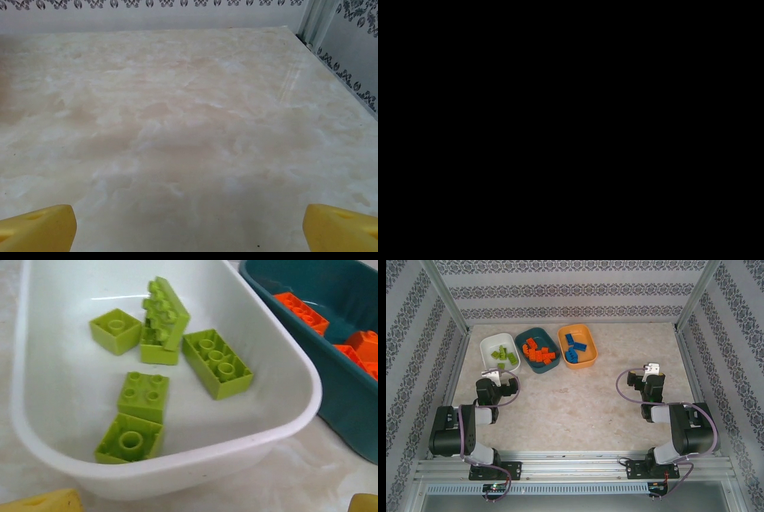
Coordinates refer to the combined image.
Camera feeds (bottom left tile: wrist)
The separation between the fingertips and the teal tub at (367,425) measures 13.8 cm.
